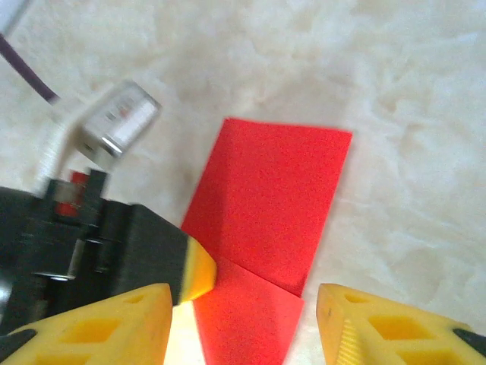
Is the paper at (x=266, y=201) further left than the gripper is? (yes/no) No
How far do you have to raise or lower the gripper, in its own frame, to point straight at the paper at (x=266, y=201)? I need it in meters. Down: 0.021 meters
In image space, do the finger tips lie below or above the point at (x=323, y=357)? Above
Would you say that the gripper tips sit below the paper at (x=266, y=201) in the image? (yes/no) Yes
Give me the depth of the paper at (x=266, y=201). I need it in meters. About 0.194 meters
